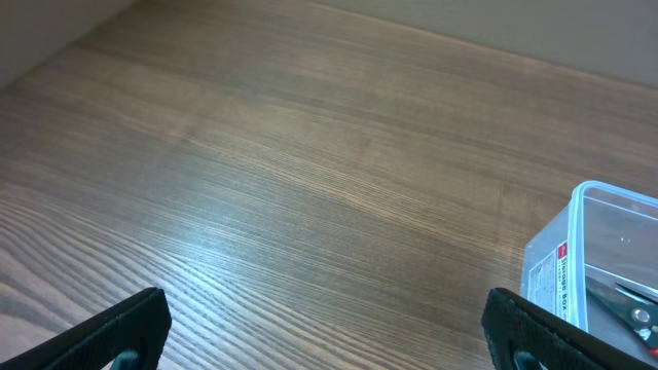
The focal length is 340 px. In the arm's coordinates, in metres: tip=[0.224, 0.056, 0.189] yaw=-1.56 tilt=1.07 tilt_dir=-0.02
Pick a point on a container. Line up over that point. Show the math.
Container: at (597, 242)
Going straight down, the gripper lands: below the picture
Gap right in the picture ≈ 0.265 m
Gap up in the picture ≈ 0.111 m
Picture right, in the arm's axes = (cos(yaw), sin(yaw)) = (cos(-1.56), sin(-1.56)) = (0.011, -1.000)
Picture up, in the arm's axes = (-sin(yaw), cos(yaw)) = (1.000, 0.011)
Move = gap right × picture right + gap up × picture up = 0.265 × (0.011, -1.000) + 0.111 × (1.000, 0.011) = (0.114, -0.264) m
New position = tip + move = (0.224, 0.056) + (0.114, -0.264) = (0.338, -0.208) m
Length of the move = √(0.114² + (-0.264)²) = 0.288 m
Lined up to begin with (within 0.02 m)? 0.288 ≥ 0.02, so no
